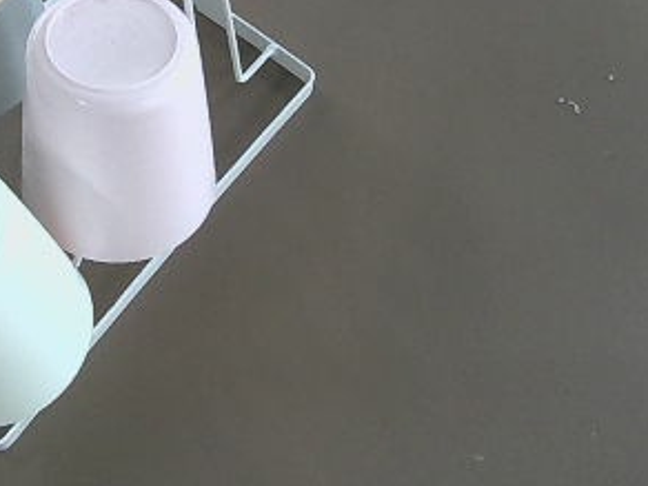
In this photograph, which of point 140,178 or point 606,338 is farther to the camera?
point 606,338

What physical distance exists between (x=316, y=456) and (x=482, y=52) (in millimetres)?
218

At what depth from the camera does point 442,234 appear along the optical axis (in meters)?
0.492

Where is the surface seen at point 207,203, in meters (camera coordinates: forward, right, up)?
(0.390, -0.044, 0.015)

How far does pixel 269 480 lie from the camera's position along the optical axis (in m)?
0.447

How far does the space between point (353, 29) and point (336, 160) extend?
0.073 meters

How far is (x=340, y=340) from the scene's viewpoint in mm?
470

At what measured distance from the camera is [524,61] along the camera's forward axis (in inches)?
20.77

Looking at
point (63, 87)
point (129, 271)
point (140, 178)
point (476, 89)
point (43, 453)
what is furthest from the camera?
point (476, 89)

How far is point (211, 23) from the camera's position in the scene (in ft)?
1.692

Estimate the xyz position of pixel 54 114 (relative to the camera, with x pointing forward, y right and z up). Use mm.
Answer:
(325, -87, 41)

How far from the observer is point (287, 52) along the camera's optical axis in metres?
0.502

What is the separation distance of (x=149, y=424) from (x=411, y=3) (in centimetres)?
25.0

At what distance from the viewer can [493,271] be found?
48.9 centimetres

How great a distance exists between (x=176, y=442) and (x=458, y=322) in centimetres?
13.7

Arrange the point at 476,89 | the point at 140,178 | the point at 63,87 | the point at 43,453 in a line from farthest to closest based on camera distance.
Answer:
1. the point at 476,89
2. the point at 43,453
3. the point at 140,178
4. the point at 63,87

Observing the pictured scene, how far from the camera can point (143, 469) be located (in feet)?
1.450

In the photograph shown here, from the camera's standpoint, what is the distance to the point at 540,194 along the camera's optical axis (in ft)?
1.656

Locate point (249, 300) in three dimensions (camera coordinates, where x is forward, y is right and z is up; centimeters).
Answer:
(47.1, -3.4, -2.6)

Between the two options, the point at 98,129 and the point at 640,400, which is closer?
the point at 98,129

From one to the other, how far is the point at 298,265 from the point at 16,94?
15.3cm

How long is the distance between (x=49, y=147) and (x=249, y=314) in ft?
0.520
